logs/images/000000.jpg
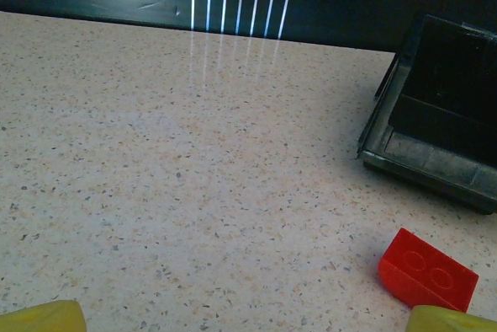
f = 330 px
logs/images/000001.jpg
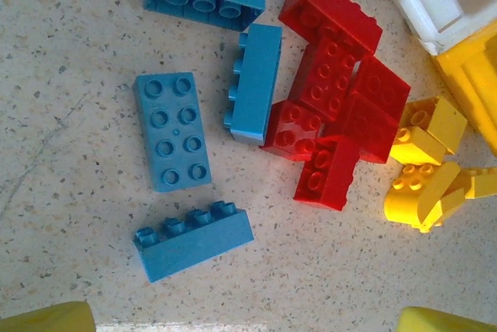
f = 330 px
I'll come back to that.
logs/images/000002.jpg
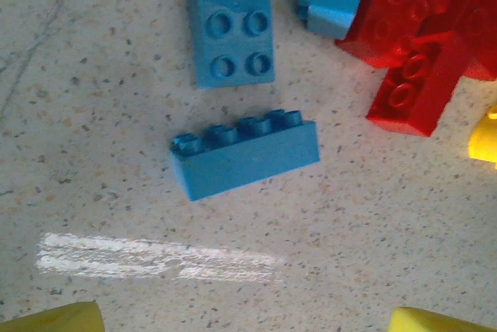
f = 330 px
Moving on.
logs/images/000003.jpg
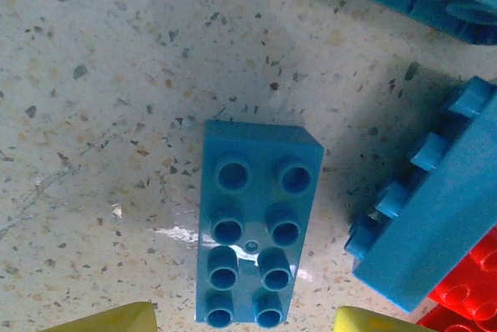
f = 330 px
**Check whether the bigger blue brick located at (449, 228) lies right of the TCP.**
Yes

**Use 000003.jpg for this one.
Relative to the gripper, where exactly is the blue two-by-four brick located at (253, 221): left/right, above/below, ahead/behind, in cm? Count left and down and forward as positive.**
-0.2, -2.6, 1.2

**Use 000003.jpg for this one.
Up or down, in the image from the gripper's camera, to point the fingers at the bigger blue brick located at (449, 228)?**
up

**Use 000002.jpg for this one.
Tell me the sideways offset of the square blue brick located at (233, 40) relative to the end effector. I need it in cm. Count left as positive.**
0.5

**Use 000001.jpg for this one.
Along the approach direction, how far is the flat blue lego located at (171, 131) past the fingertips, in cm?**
11.1

